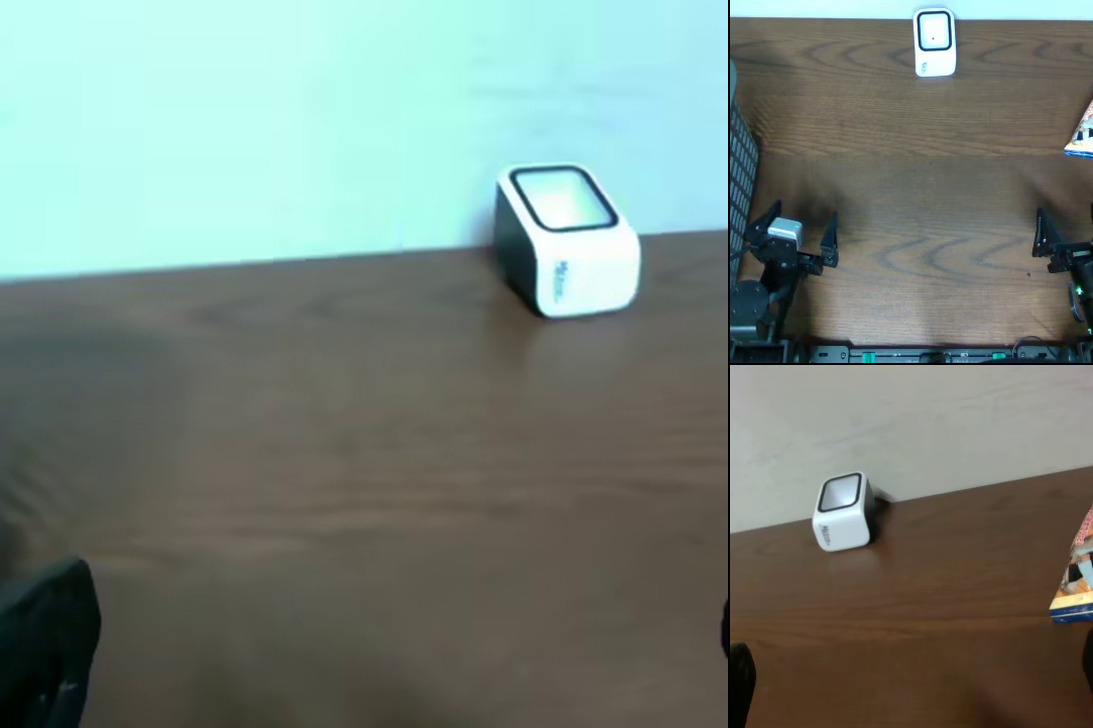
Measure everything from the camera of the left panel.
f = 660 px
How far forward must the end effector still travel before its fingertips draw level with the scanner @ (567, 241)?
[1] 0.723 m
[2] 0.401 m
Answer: [2] 0.401 m
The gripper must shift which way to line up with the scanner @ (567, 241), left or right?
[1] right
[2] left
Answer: [1] right
